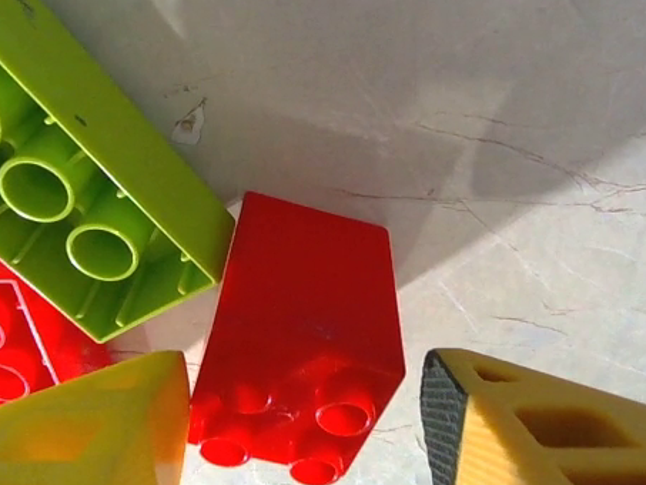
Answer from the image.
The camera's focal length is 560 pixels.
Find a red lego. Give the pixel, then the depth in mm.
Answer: 301,303, 92 millimetres
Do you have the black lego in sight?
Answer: No.
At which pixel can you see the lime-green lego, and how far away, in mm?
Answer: 33,146, 92 millimetres
